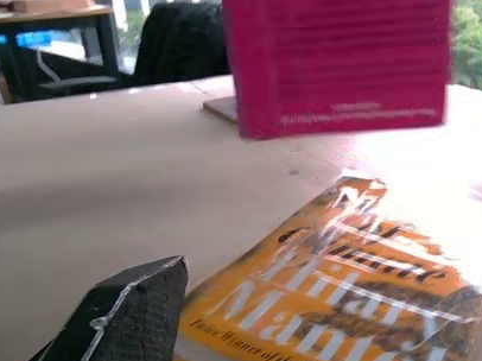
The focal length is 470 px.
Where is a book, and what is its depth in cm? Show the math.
Pixel: (343, 324)
Opposite edges: (223, 270), (473, 350)
Apparent span = √((473 - 223)² + (350 - 270)²) = 262 px
True span ≈ 14.4 cm
Distance from the camera = focal length · true span / apparent span = 470 · 14.4 / 262 = 25.8 cm
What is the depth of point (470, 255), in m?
0.290
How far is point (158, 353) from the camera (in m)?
0.083
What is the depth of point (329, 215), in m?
0.336
